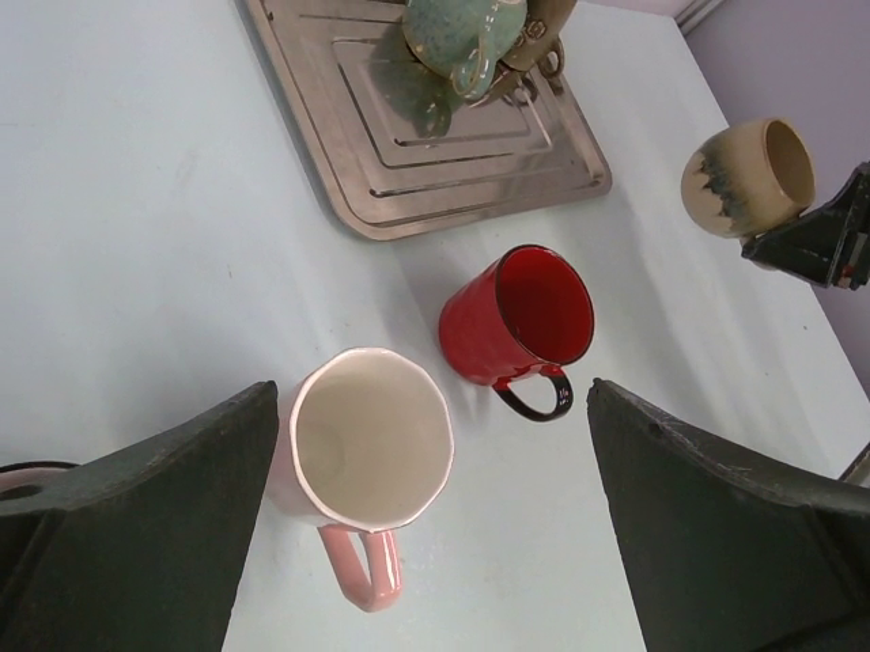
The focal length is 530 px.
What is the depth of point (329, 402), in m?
0.307
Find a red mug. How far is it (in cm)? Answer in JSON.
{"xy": [530, 311], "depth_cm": 42.6}
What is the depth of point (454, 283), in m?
0.440
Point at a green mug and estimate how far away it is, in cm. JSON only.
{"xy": [460, 37], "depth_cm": 46.2}
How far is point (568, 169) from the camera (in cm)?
56.3
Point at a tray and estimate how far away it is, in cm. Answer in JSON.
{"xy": [403, 175], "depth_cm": 44.5}
